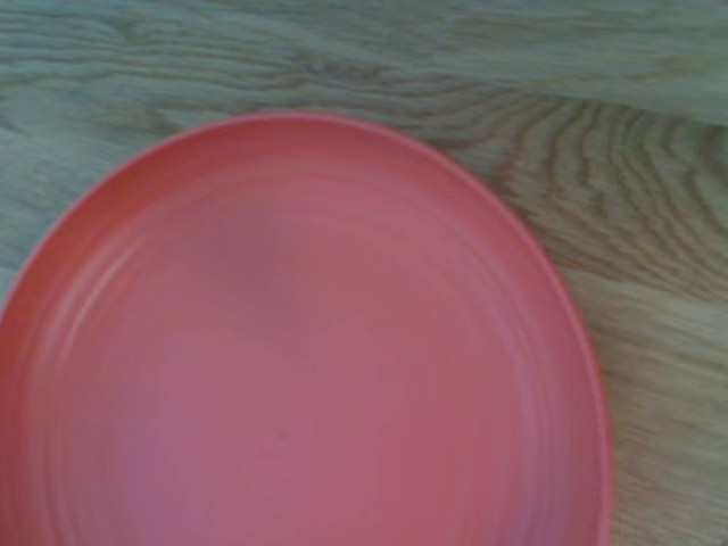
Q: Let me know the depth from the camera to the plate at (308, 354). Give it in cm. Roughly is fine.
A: 21cm.
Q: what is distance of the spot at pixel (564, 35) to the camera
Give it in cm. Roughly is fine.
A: 21cm.
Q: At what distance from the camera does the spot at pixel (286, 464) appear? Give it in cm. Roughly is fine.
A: 21cm.
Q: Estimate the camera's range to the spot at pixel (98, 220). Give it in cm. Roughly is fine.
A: 22cm.
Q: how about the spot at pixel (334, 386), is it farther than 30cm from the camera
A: No.
